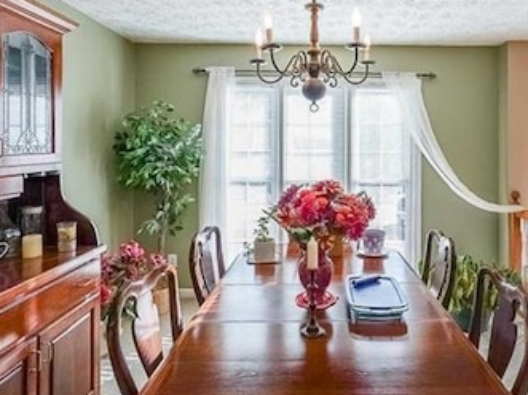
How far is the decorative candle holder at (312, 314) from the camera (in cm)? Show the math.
Edge pixels: (312, 268), (312, 338)
True size: about 24.9 cm
Size in the image = 338 - 268 = 70 px
Focal length: about 500 px
Distance from the camera = focal length * true size / size in the image = 500 * 24.9 / 70 = 177.9 cm
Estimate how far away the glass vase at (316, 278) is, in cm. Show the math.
Edge pixels: (321, 253), (321, 310)
True size: about 22.8 cm
Size in the image = 310 - 253 = 57 px
Distance from the camera = focal length * true size / size in the image = 500 * 22.8 / 57 = 200.0 cm
